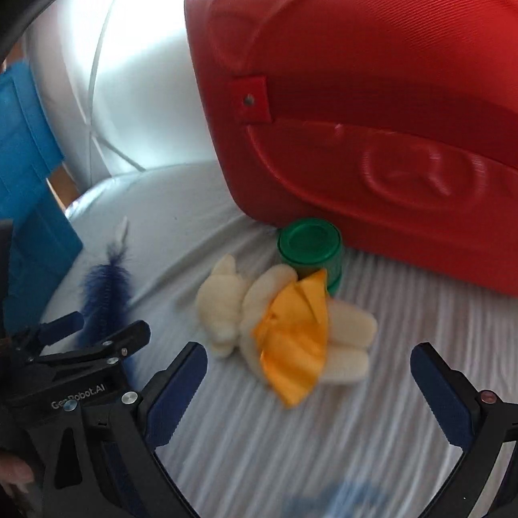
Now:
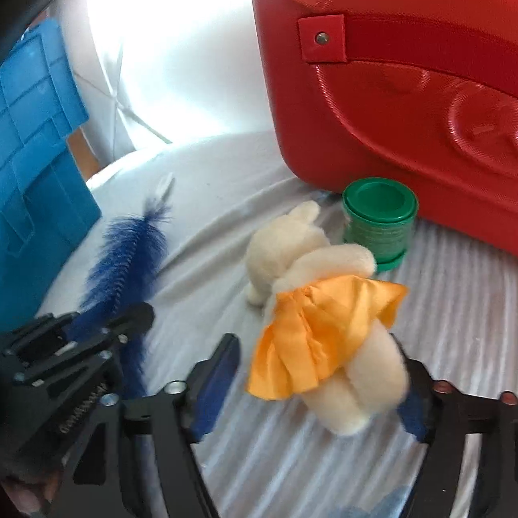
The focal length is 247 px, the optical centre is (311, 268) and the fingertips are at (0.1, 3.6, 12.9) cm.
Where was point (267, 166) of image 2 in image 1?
[225, 199]
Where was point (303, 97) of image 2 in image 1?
[240, 153]
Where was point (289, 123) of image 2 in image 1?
[232, 171]
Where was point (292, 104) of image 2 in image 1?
[233, 158]
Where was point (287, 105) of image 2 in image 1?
[229, 156]
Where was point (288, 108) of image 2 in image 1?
[230, 158]
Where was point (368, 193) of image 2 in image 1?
[298, 236]
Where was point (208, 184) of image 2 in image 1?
[175, 218]
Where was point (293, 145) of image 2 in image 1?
[239, 189]
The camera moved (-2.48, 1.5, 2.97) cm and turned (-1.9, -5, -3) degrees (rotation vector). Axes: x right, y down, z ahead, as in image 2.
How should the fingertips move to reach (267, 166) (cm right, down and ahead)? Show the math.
Match in image 1: (225, 199)
Lens distortion: too large to triangulate
Estimated depth ≈ 26.0 cm
Right of the camera ≈ -5.0 cm
Down from the camera ≈ -11.6 cm
Offset = (right, down, depth) − fingertips = (-5.0, -11.6, 26.0) − (0.1, 3.6, 12.9) = (-5.1, -15.2, 13.1) cm
Between the fingers? no
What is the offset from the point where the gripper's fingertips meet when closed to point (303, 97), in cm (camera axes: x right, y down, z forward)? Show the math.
Match in image 1: (240, 153)
Lens distortion: too large to triangulate
Estimated depth ≈ 11.5 cm
Right of the camera ≈ -0.4 cm
Down from the camera ≈ -9.7 cm
Offset = (right, down, depth) − fingertips = (-0.4, -9.7, 11.5) − (0.1, 3.6, 12.9) = (-0.5, -13.3, -1.4) cm
Between the fingers? no
